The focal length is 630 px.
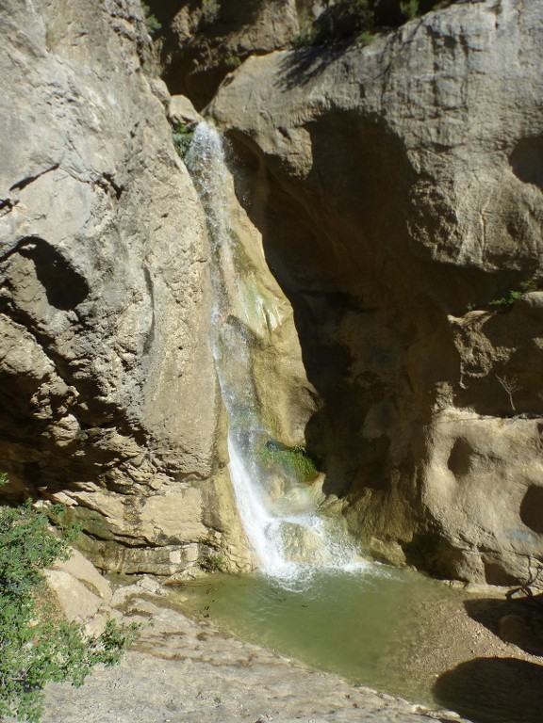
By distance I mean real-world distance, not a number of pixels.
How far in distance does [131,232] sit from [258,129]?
3.68 m

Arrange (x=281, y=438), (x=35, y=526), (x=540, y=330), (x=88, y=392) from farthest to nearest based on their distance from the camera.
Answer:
(x=281, y=438) > (x=540, y=330) > (x=88, y=392) > (x=35, y=526)

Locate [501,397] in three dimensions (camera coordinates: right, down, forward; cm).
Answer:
(265, 42, 720)

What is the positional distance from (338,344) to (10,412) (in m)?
4.83

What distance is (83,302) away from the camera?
5180 mm

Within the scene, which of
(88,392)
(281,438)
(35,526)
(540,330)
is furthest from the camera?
(281,438)

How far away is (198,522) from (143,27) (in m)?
5.33

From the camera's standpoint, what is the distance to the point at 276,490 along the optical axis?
8.30 metres

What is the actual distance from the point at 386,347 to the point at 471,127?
2.93m

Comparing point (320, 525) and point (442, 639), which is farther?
point (320, 525)

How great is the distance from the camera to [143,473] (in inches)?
263

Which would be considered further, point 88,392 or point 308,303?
point 308,303

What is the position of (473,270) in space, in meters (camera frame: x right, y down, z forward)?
(2.35, -1.05, 7.27)

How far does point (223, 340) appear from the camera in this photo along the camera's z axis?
27.9ft

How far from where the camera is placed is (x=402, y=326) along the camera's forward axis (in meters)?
8.35

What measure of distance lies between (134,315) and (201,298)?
52.9 inches

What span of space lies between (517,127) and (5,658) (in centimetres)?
693

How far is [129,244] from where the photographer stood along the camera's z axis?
19.0ft

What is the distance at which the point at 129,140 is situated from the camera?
224 inches

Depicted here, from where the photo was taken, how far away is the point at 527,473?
6.73m

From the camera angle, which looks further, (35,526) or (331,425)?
(331,425)

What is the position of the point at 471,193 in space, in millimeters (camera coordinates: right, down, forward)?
(2294, -1927, 7180)

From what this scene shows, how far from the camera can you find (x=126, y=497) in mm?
6777
